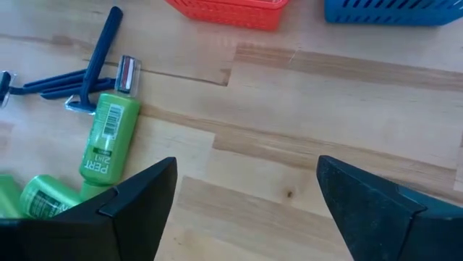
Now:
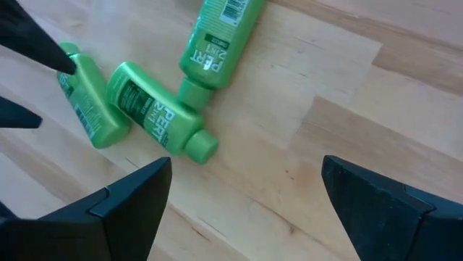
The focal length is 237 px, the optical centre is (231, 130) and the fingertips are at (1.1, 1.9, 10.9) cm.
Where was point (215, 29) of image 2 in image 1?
[100, 143]
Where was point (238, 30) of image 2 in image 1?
[117, 141]
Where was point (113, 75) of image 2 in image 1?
[26, 188]
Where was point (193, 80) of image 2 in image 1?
[89, 182]
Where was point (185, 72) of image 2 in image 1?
[83, 176]
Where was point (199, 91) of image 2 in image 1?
[95, 189]
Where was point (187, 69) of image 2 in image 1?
[84, 175]
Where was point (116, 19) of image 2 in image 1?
[32, 141]
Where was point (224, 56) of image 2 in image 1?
[109, 161]
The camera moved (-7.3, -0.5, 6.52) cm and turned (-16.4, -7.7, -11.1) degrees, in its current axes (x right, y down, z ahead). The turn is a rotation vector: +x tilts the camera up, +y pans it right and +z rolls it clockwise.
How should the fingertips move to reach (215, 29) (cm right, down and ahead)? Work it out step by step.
Same point in image 1: (100, 143)
Lens distortion: small
Without the rotation = (100, 143) rotated by (16.4, 7.7, 11.1) degrees = (141, 54)
Disparity in x = 141 − 215 = -74 px
Pixels from centre = 141 − 231 = -90 px
Depth = (focal length × move right − pixels from centre × move ahead) / disparity = (237 × (-7.3) − (-90) × 6.52) / (-74) = (-1730.1 − (-586.8)) / (-74) = -1143.3 / (-74) = 15.4 cm
Right of the camera = (x − centre x) × depth / focal length = (215 − 231) × 15.4 / 237 = -1.0 cm
Down from the camera = (y − centre y) × depth / focal length = (29 − 130) × 15.4 / 237 = -6.6 cm
From the fingertips = (right, down, depth) − fingertips = (-1.0, -6.6, 15.4) − (1.1, 1.9, 10.9) = (-2.1, -8.5, 4.5) cm
Between the fingers? no
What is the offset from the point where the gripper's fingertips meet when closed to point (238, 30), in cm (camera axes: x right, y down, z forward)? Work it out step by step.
Same point in image 1: (117, 141)
Lens distortion: small
Without the rotation = (117, 141) rotated by (16.4, 7.7, 11.1) degrees = (157, 54)
Disparity in x = 157 − 238 = -81 px
Pixels from centre = 157 − 231 = -74 px
Depth = (focal length × move right − pixels from centre × move ahead) / disparity = (237 × (-7.3) − (-74) × 6.52) / (-81) = (-1730.1 − (-482.48)) / (-81) = -1247.62 / (-81) = 15.4 cm
Right of the camera = (x − centre x) × depth / focal length = (238 − 231) × 15.4 / 237 = 0.5 cm
Down from the camera = (y − centre y) × depth / focal length = (30 − 130) × 15.4 / 237 = -6.5 cm
From the fingertips = (right, down, depth) − fingertips = (0.5, -6.5, 15.4) − (1.1, 1.9, 10.9) = (-0.6, -8.4, 4.5) cm
Between the fingers? no
